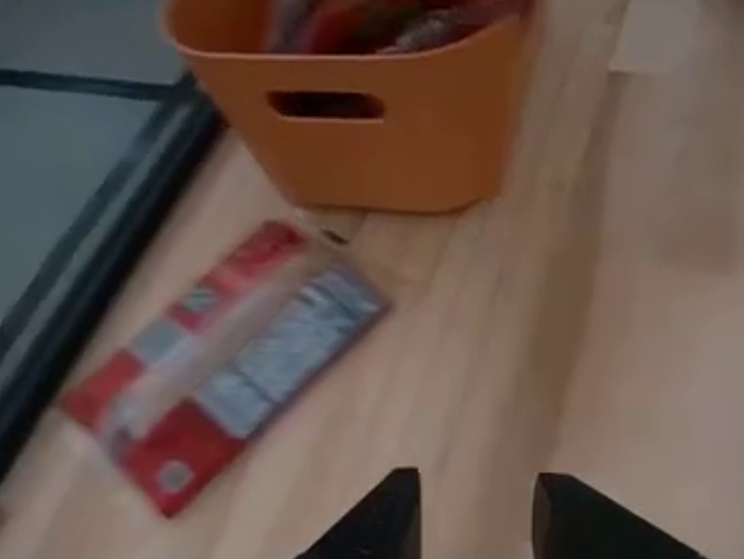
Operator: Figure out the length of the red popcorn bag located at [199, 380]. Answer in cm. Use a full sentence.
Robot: The longest measurement of the red popcorn bag located at [199, 380] is around 15.9 centimeters.
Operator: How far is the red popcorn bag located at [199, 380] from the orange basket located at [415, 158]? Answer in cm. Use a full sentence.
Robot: A straight line from the red popcorn bag located at [199, 380] to the orange basket located at [415, 158] would be 16.2 centimeters long.
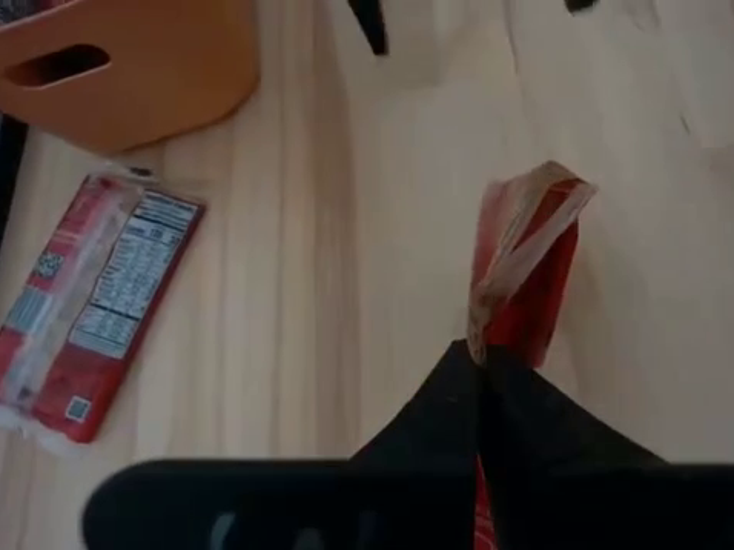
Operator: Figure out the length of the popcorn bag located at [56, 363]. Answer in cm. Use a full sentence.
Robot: The longest measurement of the popcorn bag located at [56, 363] is around 17.4 centimeters.
